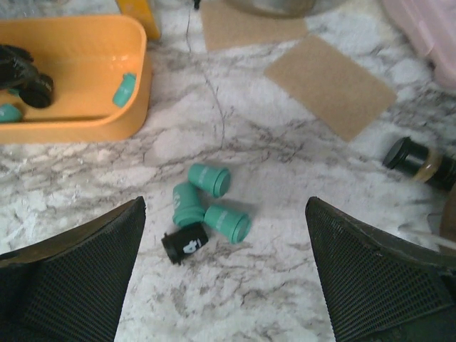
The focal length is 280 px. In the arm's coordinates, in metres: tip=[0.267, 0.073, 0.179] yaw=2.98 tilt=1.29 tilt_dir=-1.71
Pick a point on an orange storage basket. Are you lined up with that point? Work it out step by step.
Orange storage basket: at (86, 53)
Where the gripper would land if lowered straight down: (235, 252)
Error right in the image ~ -0.212 m
Error up in the image ~ 0.274 m
Image right, in the arm's axes = (cos(yaw), sin(yaw)) = (cos(2.98), sin(2.98)) = (-0.987, 0.161)
Image up, in the arm's axes = (-sin(yaw), cos(yaw)) = (-0.161, -0.987)
Move = error right * image right + error up * image up = -0.212 * (-0.987, 0.161) + 0.274 * (-0.161, -0.987) = (0.165, -0.305) m
Target = tip + move = (0.267, 0.073) + (0.165, -0.305) = (0.432, -0.232) m
Distance to move = sqrt(0.165**2 + (-0.305)**2) = 0.347 m
Lined up (within 0.02 m)? 0.347 >= 0.02, so no
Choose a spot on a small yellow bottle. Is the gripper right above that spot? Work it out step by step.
Small yellow bottle: at (146, 17)
Where the gripper would land if lowered straight down: (235, 252)
Error right in the image ~ -0.118 m
Error up in the image ~ 0.305 m
Image right, in the arm's axes = (cos(yaw), sin(yaw)) = (cos(2.98), sin(2.98)) = (-0.987, 0.161)
Image up, in the arm's axes = (-sin(yaw), cos(yaw)) = (-0.161, -0.987)
Move = error right * image right + error up * image up = -0.118 * (-0.987, 0.161) + 0.305 * (-0.161, -0.987) = (0.067, -0.320) m
Target = tip + move = (0.267, 0.073) + (0.067, -0.320) = (0.334, -0.247) m
Distance to move = sqrt(0.067**2 + (-0.320)**2) = 0.327 m
Lined up (within 0.02 m)? 0.327 >= 0.02, so no
